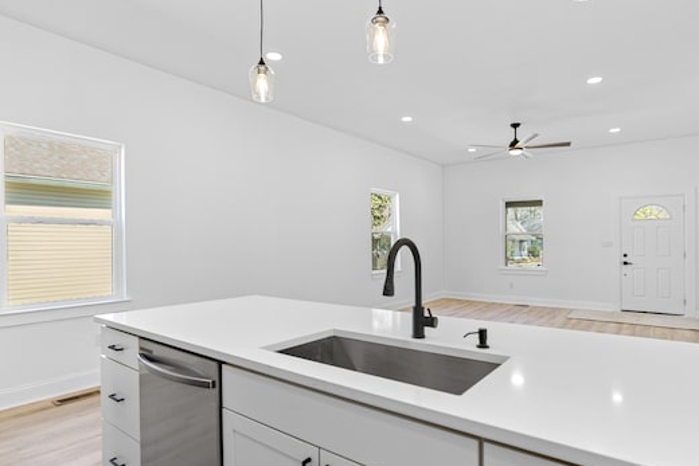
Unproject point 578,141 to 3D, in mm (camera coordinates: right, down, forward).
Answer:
(3780, -1499, 6707)

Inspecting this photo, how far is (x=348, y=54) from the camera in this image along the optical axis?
12.4ft

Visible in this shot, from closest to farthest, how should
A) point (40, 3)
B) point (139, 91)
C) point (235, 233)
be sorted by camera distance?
point (40, 3) → point (139, 91) → point (235, 233)

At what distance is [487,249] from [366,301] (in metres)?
3.03

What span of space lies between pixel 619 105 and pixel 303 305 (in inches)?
191

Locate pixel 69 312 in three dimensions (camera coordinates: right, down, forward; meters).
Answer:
(-2.28, 0.66, 3.53)

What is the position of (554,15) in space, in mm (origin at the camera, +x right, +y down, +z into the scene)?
(1528, -1614, 3086)

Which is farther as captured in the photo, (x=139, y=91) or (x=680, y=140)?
(x=680, y=140)

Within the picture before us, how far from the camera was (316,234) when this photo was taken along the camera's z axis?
5794 millimetres

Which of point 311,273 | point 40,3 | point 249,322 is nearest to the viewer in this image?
point 249,322

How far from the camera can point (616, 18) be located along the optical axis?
10.1 feet

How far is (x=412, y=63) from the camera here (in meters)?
3.94

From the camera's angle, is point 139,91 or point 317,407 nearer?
point 317,407

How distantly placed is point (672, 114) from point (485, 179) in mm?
3363

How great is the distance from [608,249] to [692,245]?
3.83 feet

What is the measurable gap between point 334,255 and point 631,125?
15.2ft

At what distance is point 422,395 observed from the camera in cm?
92

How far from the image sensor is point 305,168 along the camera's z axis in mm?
5690

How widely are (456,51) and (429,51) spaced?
9.4 inches

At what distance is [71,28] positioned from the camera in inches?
136

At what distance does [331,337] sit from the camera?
5.52 ft

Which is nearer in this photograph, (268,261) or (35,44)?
(35,44)

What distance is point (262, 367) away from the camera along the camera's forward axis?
48.1 inches
